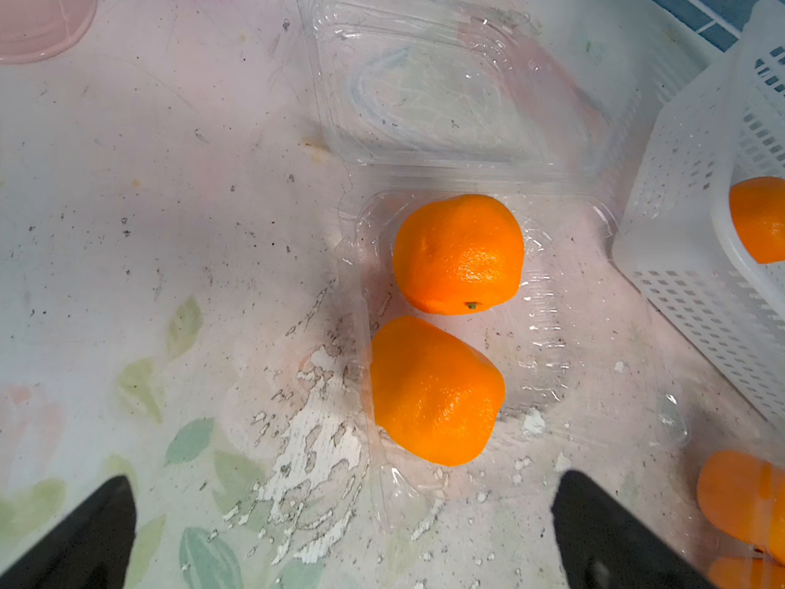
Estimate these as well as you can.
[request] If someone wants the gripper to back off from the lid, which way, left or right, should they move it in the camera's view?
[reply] left
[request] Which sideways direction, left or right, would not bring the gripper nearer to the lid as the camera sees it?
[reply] left
